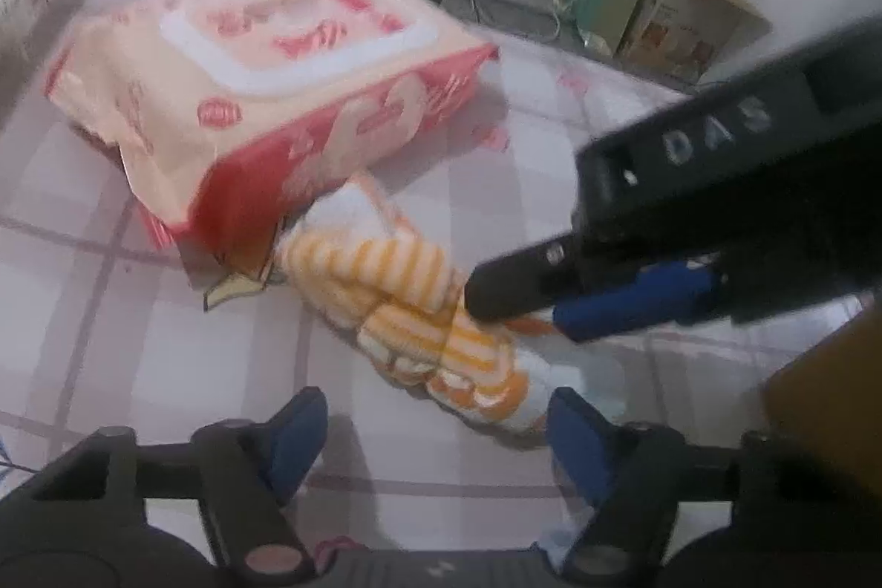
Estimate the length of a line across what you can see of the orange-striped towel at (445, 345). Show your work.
Physical size ~ 10.0 cm
Edges: (310, 210), (530, 430)
Apparent size = sqrt((530 - 310)**2 + (430 - 210)**2) = 311 px
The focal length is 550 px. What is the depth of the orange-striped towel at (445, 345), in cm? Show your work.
Depth = focal length * physical size / apparent size = 550 * 10.0 / 311 = 17.7 cm
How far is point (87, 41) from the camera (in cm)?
17.9
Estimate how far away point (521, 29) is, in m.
1.387
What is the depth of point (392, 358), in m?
0.176
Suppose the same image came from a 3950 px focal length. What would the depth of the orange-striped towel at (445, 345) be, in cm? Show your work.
Depth = focal length * physical size / apparent size = 3950 * 10.0 / 311 = 127.0 cm
